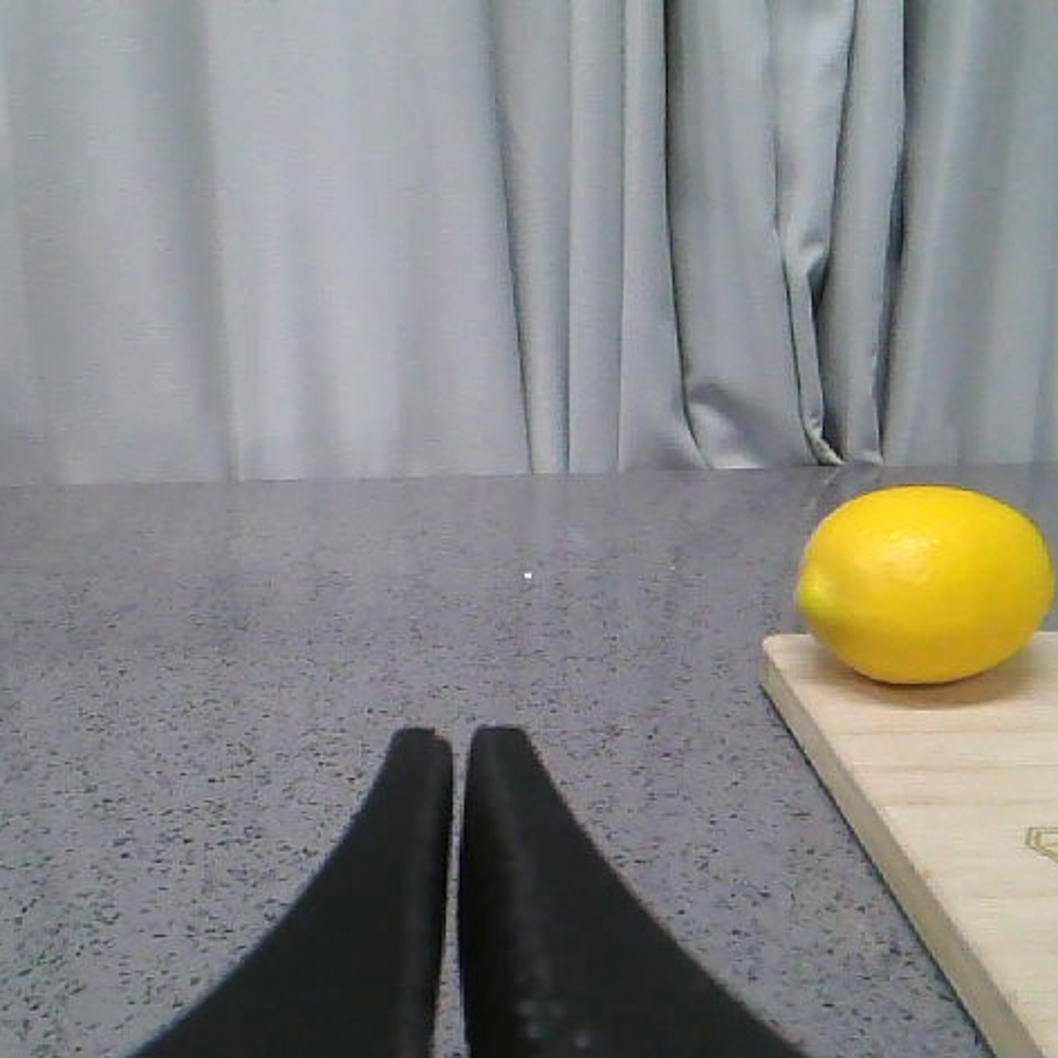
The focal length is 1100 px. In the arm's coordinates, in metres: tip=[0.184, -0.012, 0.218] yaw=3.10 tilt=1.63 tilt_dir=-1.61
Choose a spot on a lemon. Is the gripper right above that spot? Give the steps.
Lemon: at (926, 583)
Going straight down, the gripper lands: below the image
Offset right in the image ≈ 0.146 m
Offset up in the image ≈ 0.216 m
Image right, in the arm's axes = (cos(yaw), sin(yaw)) = (cos(3.10), sin(3.10)) = (-0.999, 0.042)
Image up, in the arm's axes = (-sin(yaw), cos(yaw)) = (-0.042, -0.999)
Move = offset right × image right + offset up × image up = 0.146 × (-0.999, 0.042) + 0.216 × (-0.042, -0.999) = (-0.155, -0.210) m
New position = tip + move = (0.184, -0.012) + (-0.155, -0.210) = (0.029, -0.222) m
Length of the move = √((-0.155)² + (-0.210)²) = 0.261 m
Lined up (within 0.02 m)? 0.261 ≥ 0.02, so no
